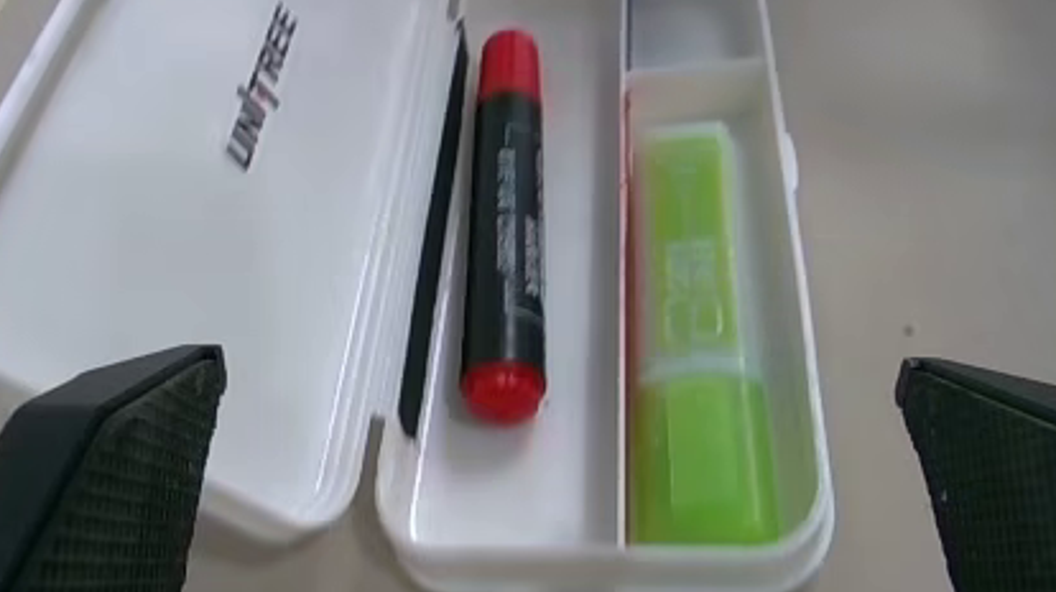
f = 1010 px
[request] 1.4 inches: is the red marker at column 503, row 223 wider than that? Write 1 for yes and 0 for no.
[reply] 0
